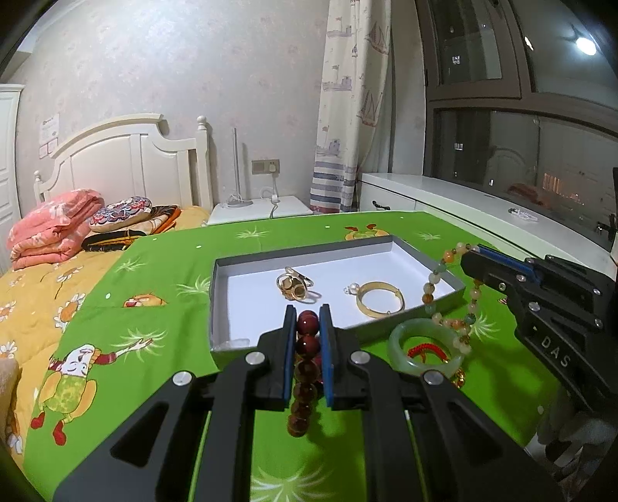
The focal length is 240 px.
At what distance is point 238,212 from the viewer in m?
1.199

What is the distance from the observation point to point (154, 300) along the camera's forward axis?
10.72 inches

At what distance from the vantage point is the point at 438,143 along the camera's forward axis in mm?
1016

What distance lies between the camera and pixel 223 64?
103.8 centimetres

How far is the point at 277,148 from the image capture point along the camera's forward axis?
1369mm

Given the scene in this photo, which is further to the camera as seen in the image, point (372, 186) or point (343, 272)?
point (372, 186)

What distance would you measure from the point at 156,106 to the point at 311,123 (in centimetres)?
100.7

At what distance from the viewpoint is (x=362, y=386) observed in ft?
0.222

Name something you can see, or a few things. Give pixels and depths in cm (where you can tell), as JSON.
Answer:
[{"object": "gold bangle", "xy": [381, 305]}, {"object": "jade bangle", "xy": [425, 350]}, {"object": "white nightstand", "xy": [259, 211], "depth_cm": 120.2}, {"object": "white window ledge", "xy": [483, 216]}, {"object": "dark red bead bracelet", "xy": [305, 371]}, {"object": "green cartoon cloth", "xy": [147, 317], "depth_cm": 24.1}]

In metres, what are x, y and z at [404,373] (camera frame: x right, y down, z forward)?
(0.033, 0.042, 0.071)

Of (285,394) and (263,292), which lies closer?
(285,394)

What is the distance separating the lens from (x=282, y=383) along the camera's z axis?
7.0cm

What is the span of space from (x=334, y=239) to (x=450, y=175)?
963mm

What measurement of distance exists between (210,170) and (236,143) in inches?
9.12

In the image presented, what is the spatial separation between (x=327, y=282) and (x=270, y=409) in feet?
0.834

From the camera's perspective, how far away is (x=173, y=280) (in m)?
0.320

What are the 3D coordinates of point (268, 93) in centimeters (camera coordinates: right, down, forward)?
(-24.2, -97.8, 119.7)

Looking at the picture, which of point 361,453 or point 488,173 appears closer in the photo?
point 361,453
